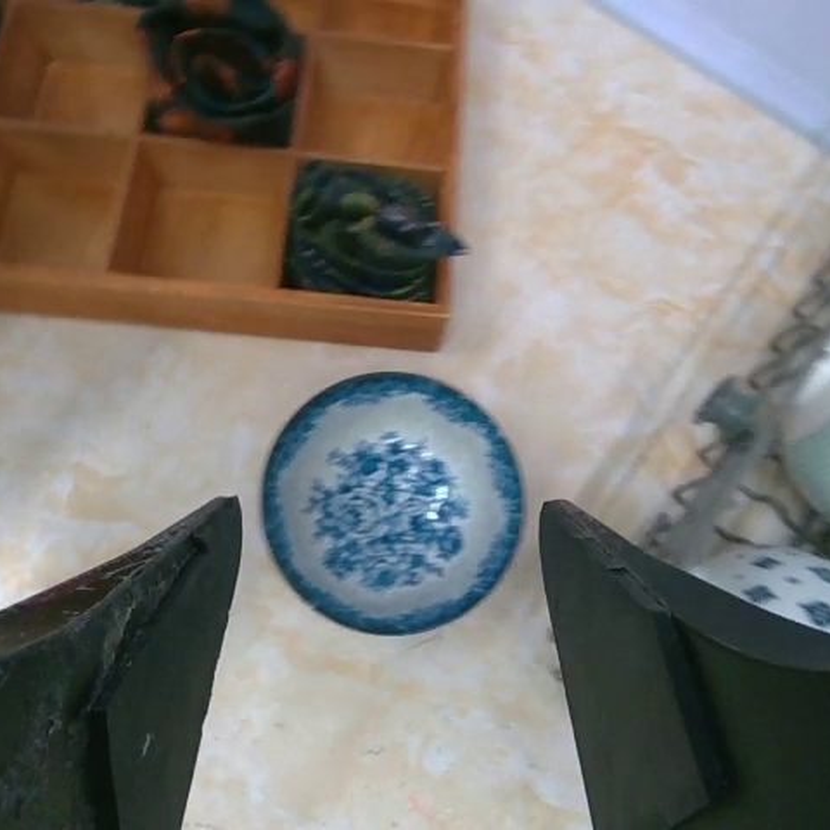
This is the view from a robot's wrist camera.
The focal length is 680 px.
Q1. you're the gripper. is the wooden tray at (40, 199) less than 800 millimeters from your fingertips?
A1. Yes.

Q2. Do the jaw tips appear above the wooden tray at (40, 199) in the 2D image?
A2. No.

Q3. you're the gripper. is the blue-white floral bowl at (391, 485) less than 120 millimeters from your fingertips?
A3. No.

